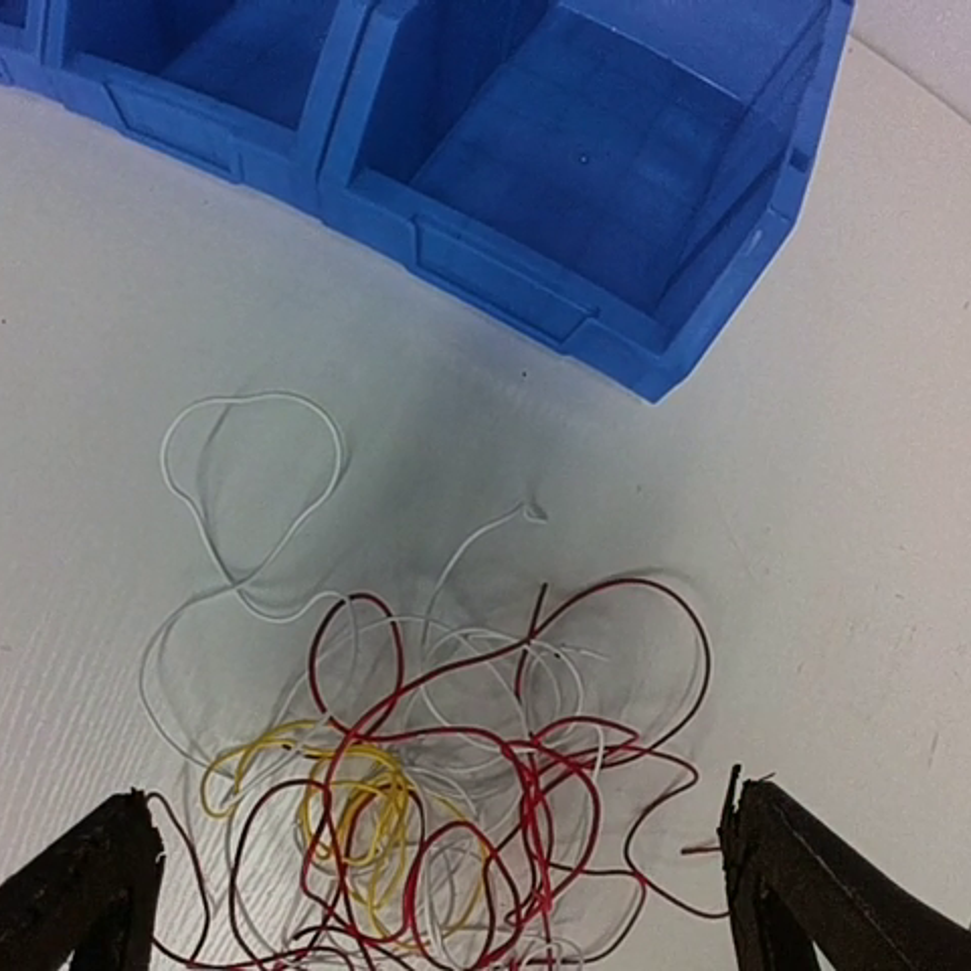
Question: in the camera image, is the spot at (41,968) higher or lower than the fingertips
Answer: In the camera image, the spot at (41,968) appears lower than the fingertips.

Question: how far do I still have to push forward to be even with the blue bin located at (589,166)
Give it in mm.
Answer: Around 288 millimeters forward.

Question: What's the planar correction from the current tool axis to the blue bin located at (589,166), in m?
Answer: Move 0.076 meters right and 0.090 meters up.

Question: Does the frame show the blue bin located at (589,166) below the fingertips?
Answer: No.

